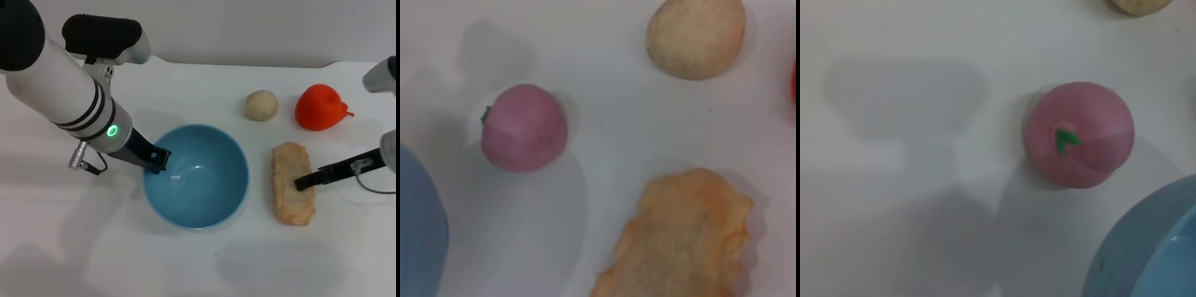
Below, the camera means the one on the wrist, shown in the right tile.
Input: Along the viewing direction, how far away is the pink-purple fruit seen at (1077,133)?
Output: 0.251 m
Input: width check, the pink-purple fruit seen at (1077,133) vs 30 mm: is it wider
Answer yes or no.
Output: yes
